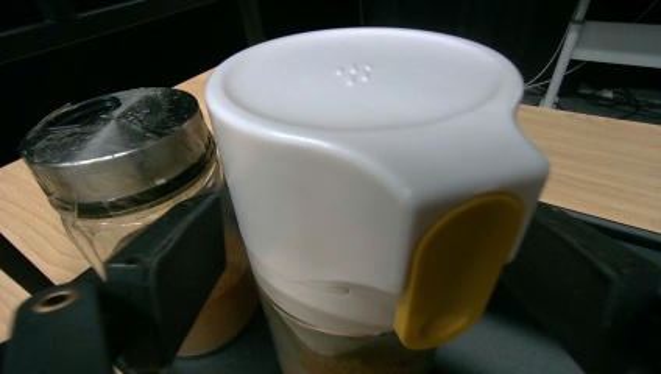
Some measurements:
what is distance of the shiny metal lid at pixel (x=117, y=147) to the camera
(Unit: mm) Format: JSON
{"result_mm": 103}

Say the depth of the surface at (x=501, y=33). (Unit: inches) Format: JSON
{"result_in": 61.4}

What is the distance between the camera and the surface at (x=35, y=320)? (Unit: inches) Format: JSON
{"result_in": 2.1}

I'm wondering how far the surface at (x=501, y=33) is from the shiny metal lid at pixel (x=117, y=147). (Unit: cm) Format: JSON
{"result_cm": 183.1}

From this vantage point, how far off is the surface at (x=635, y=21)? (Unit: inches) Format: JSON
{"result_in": 48.8}

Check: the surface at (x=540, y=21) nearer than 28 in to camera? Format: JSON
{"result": false}

